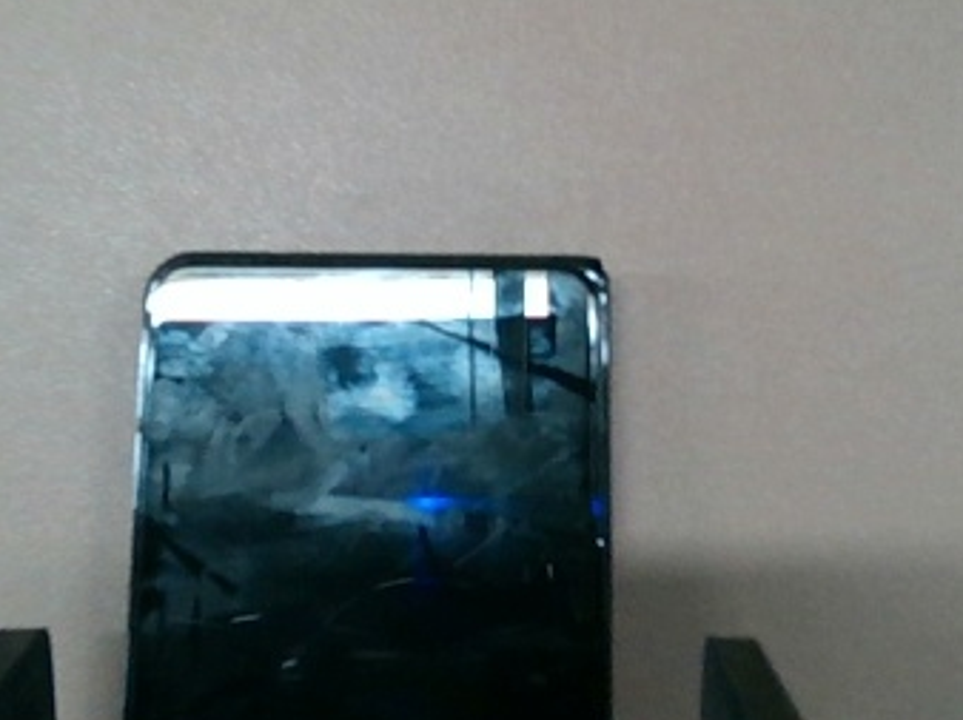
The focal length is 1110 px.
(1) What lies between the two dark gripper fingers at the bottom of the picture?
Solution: A glossy black phone
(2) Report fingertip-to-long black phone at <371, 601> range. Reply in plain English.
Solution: Around 12 millimeters, I'd say.
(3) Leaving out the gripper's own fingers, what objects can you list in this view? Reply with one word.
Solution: Phone
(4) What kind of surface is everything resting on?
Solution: A plain greyish-beige surface
